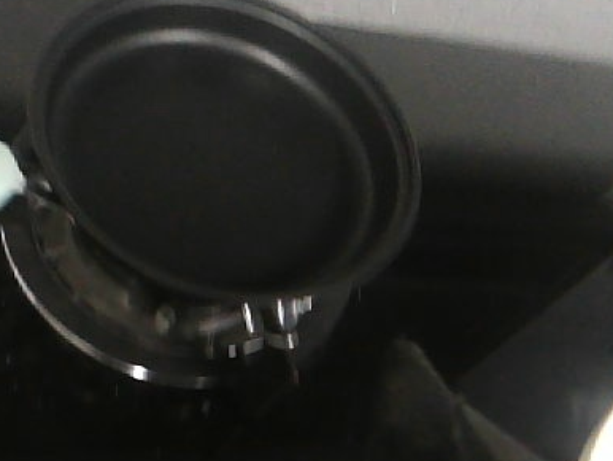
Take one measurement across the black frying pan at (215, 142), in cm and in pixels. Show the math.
Actual span ≈ 16.3 cm
Edge pixels: (56, 39), (392, 256)
Span in pixels = √((392 - 56)² + (256 - 39)²) = 400 px
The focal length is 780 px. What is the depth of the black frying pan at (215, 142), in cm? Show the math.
Distance from the camera = focal length × actual span / span in pixels = 780 × 16.3 / 400 = 31.8 cm
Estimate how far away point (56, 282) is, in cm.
34.6
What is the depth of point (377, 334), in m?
0.393
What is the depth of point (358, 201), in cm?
33.7
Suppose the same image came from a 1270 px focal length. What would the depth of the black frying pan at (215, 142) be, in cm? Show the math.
Distance from the camera = focal length × actual span / span in pixels = 1270 × 16.3 / 400 = 51.8 cm
